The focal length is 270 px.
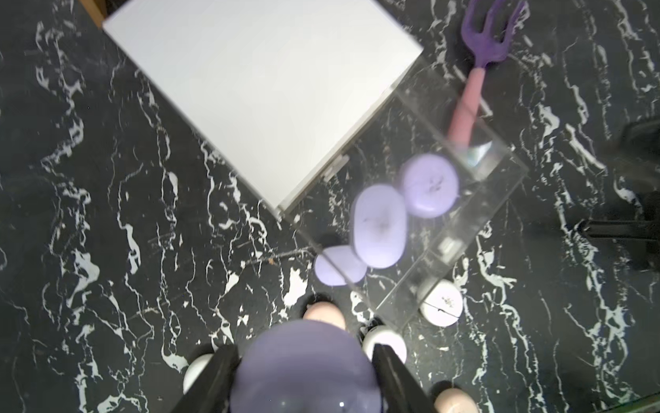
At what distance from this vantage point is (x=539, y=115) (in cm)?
38.9

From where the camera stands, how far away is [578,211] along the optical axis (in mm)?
383

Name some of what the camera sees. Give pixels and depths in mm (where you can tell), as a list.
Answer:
- pulled-out clear drawer (487, 190)
- lilac earphone case (306, 391): 74 mm

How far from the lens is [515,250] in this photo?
362 mm

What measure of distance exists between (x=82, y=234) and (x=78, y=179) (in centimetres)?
6.0

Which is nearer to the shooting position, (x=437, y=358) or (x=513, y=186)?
(x=437, y=358)

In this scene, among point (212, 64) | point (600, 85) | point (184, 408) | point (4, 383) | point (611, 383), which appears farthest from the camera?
point (600, 85)

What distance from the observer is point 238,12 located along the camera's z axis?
18.4 cm

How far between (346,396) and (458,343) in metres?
0.32

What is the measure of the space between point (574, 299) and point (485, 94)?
0.898ft

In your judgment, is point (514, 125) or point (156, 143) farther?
point (514, 125)

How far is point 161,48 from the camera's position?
0.17 meters

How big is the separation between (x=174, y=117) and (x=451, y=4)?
1.303 ft

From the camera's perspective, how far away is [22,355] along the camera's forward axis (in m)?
0.26

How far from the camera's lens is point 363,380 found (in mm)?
80

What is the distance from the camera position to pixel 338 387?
7.6 centimetres

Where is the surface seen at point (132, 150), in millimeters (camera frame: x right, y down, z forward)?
(-234, -62, 296)

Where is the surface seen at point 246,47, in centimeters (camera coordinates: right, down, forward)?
(-5.9, -10.4, 18.2)
